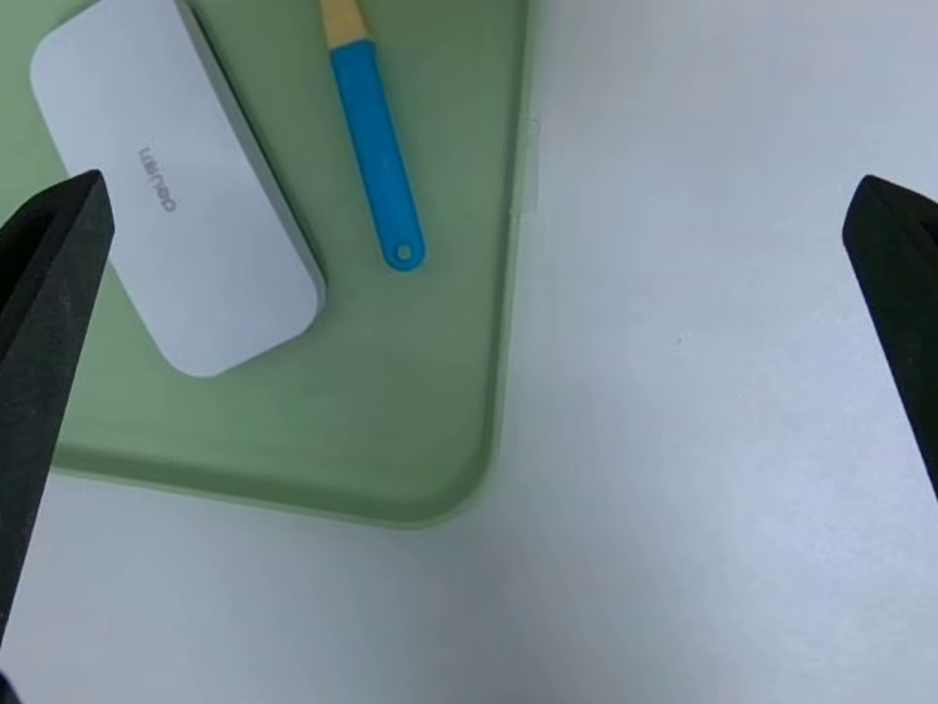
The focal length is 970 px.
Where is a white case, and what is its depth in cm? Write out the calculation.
Position in the image: (213, 261)
Opposite edges: (88, 8), (258, 353)
Size in pixels = sqrt((258 - 88)**2 + (353 - 8)**2) = 385 px
True size ~ 13.0 cm
Distance = focal length * true size / size in pixels = 970 * 13.0 / 385 = 32.8 cm
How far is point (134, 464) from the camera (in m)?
0.368
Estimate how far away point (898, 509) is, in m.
0.310
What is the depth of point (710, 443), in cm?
32.2
